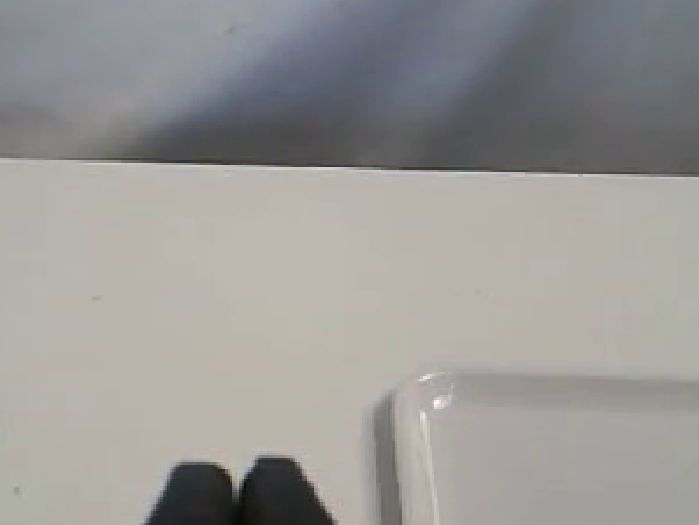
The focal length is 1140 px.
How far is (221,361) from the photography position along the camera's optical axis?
518 mm

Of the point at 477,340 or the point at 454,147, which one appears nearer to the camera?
the point at 477,340

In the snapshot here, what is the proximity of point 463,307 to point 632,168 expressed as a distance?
0.378 metres

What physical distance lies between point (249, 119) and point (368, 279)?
294 millimetres

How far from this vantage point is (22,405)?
48.0cm

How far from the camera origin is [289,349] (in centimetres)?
52.9

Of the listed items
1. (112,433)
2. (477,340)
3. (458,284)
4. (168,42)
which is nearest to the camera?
(112,433)

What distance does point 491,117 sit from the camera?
0.871m

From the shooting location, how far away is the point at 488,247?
24.51 inches

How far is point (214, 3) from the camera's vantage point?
801 millimetres

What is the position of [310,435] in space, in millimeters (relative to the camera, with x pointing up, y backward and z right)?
(-72, -476, -16)

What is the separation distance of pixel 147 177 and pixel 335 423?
9.73 inches

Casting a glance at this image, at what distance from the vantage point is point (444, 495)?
45.1 cm

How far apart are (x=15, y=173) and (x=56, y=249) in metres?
0.097

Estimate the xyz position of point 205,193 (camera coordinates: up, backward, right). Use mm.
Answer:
(40, -656, -83)

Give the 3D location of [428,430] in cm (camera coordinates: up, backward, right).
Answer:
(-7.0, -48.2, 3.3)

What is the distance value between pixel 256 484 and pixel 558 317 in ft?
1.542

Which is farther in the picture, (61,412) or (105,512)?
(61,412)

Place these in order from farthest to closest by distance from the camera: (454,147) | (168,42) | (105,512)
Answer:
(454,147), (168,42), (105,512)

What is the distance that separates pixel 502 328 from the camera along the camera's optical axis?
0.556 m

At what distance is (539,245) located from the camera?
24.73 inches

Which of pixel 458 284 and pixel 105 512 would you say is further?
pixel 458 284

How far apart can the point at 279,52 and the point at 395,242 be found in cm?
25.2
